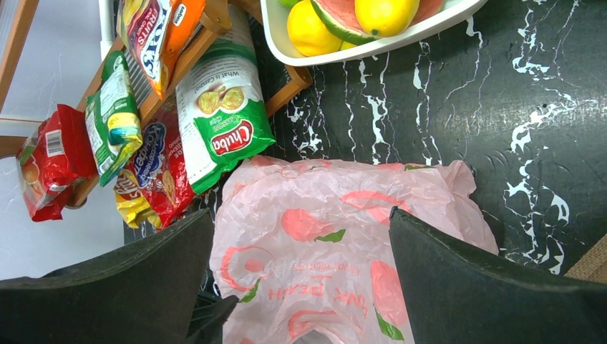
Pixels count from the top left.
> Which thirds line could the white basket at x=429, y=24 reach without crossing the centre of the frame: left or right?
Right
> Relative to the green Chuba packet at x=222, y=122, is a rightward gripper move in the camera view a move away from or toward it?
Away from
